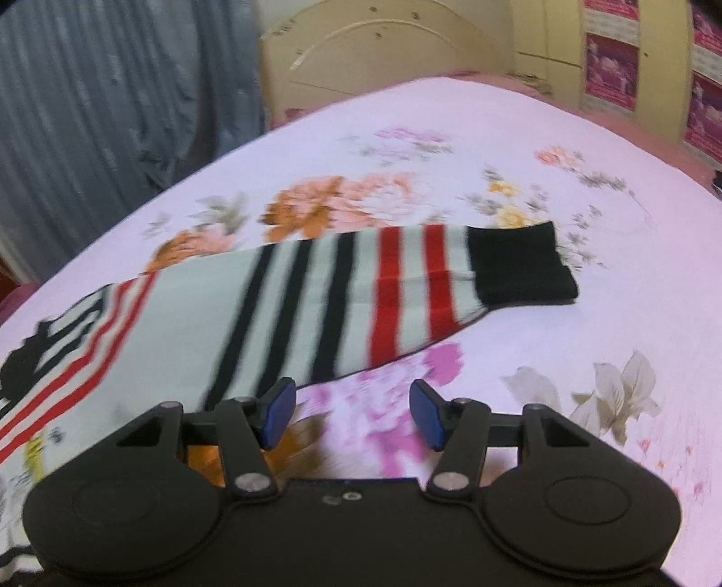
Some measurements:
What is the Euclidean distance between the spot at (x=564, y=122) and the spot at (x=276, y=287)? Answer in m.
0.464 meters
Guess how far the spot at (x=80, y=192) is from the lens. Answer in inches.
40.9 inches
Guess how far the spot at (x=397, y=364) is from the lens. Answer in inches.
8.1 inches
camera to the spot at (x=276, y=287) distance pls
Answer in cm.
26.5 centimeters
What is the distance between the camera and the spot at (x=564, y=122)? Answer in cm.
36.7 centimeters
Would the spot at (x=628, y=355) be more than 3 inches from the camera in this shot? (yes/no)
yes
